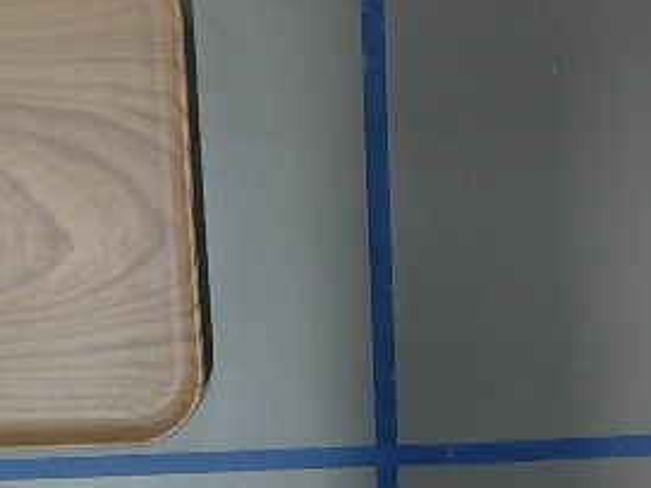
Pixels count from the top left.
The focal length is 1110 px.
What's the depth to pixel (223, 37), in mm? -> About 475 millimeters
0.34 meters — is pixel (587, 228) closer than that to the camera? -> No
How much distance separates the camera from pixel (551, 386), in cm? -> About 51.7 centimeters
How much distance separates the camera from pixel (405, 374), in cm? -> About 51.2 centimeters
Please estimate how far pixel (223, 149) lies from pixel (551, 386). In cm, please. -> About 18.2 centimeters
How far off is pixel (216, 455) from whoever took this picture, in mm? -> About 515 millimeters
